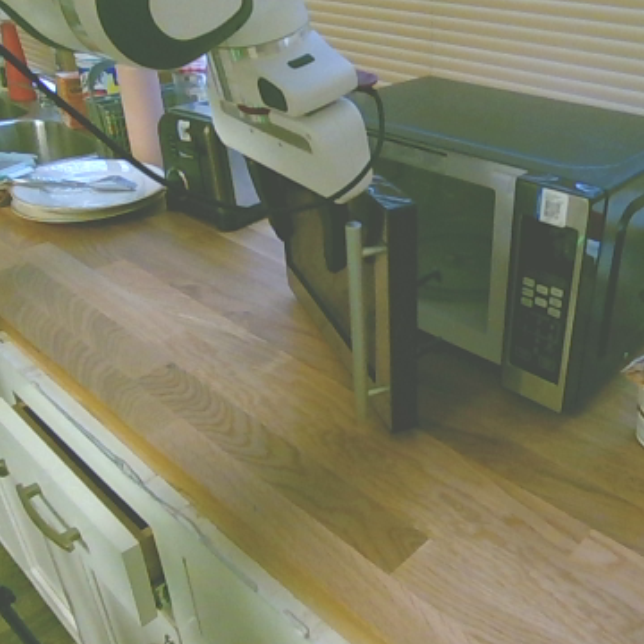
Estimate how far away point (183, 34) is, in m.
0.46
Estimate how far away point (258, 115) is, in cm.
58.2
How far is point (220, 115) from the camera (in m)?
0.66
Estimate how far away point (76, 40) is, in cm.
49.1
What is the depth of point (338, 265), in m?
0.67
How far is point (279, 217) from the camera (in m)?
0.71
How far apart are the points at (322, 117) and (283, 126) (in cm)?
5.8
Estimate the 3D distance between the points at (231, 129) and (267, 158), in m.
0.06
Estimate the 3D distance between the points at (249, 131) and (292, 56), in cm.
10.7
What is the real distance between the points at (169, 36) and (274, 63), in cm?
9.8
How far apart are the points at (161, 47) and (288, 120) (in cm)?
11.4
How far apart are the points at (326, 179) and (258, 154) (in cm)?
10.5
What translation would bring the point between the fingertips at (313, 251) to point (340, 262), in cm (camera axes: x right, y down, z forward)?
3.0, 1.3, -3.6
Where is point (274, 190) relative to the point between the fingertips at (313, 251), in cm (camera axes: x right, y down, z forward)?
-3.7, -5.8, -1.3
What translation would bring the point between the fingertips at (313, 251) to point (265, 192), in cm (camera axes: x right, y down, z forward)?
-4.5, -5.6, -1.5
